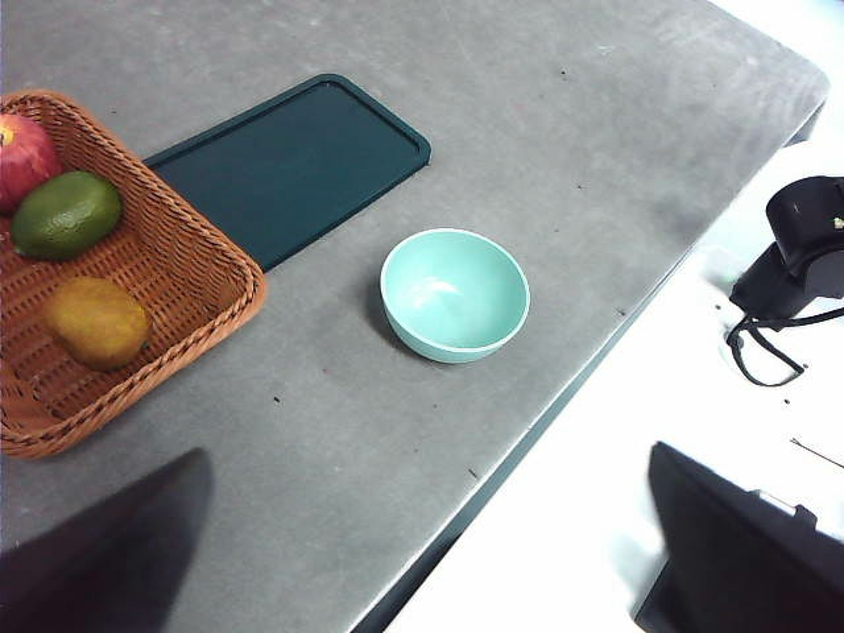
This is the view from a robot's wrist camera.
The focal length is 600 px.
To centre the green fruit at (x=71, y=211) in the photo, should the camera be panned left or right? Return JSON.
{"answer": "left"}
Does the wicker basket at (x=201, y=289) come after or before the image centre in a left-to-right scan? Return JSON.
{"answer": "before"}
